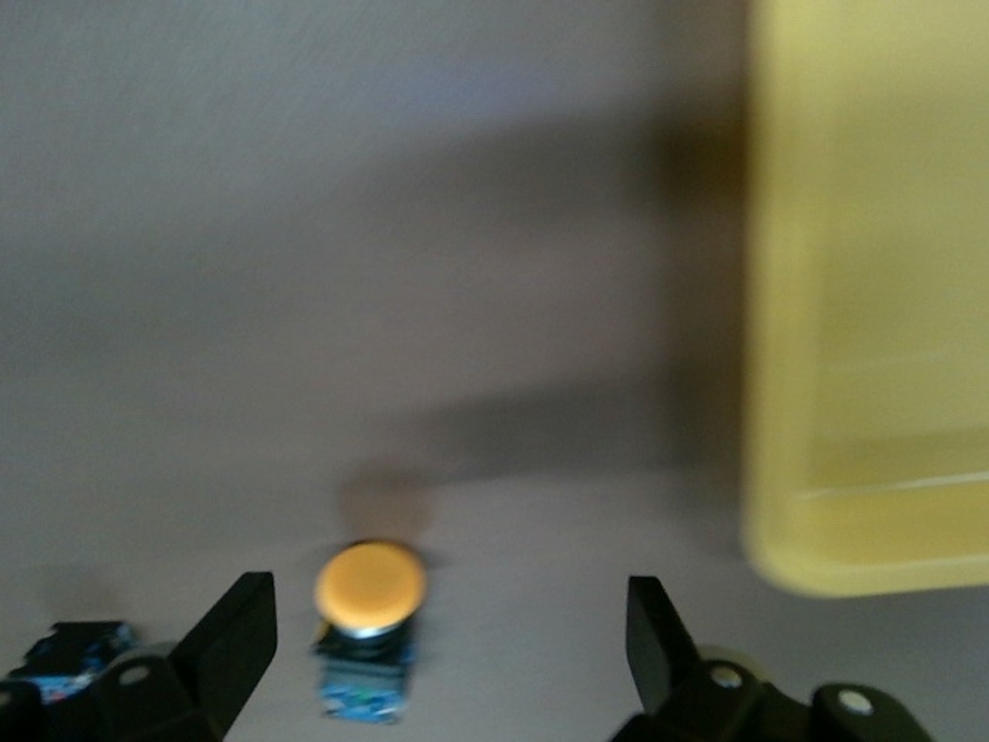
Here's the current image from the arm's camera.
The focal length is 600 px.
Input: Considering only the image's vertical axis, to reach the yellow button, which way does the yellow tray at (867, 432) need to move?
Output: down
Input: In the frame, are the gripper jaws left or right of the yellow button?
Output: right
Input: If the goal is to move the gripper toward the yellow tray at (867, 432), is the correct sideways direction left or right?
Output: right
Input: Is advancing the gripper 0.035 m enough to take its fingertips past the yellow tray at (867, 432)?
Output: no
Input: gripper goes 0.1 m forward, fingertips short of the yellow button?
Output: no
